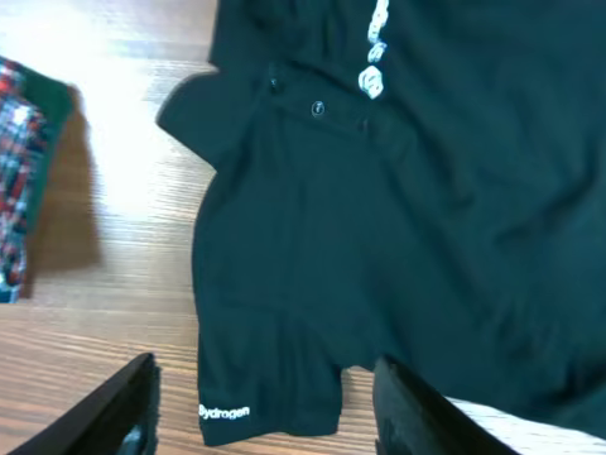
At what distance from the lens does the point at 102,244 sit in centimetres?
35.7

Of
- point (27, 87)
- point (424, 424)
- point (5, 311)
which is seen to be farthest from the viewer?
point (5, 311)

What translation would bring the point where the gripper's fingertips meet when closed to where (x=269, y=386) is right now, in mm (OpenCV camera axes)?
(-24, 117, 292)

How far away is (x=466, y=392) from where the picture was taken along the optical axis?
1.389ft

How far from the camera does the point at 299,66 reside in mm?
351

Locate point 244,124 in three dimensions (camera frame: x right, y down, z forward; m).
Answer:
(-0.051, -0.089, 0.351)

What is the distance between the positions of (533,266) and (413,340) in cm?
13.5

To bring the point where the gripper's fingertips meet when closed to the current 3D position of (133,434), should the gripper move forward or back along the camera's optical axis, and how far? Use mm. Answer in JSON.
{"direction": "back", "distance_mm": 18}

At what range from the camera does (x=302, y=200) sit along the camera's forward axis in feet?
1.215

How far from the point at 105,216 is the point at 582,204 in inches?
17.46

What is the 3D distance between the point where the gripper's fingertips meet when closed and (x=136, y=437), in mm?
30

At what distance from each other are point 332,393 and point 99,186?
0.955 feet

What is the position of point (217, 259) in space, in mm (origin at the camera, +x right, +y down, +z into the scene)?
(-77, 29, 363)

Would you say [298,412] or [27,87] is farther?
[298,412]

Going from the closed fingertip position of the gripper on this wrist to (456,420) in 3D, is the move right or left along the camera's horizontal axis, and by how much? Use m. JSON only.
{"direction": "right", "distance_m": 0.033}

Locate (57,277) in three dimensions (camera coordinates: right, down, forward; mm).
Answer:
(-225, 46, 356)

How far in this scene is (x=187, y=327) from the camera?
0.378m

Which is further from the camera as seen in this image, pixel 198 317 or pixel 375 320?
pixel 375 320

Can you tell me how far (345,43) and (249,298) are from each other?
23.8cm

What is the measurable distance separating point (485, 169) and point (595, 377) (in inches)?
9.74

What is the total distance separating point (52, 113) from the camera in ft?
1.070

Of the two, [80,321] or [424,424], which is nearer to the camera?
[424,424]

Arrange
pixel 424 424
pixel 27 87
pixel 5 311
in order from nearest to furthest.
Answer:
pixel 424 424 < pixel 27 87 < pixel 5 311

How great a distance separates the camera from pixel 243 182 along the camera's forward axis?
14.13 inches

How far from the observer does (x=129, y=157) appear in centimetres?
34.8

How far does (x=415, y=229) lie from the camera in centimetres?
39.0

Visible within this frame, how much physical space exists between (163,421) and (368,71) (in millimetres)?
380
